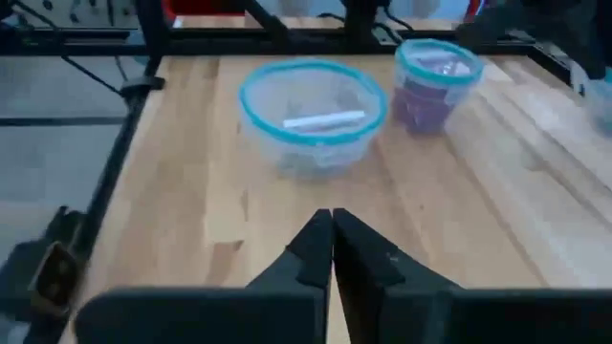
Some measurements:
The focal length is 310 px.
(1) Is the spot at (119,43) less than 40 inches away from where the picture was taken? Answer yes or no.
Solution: Yes
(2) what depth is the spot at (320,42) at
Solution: About 566 millimetres
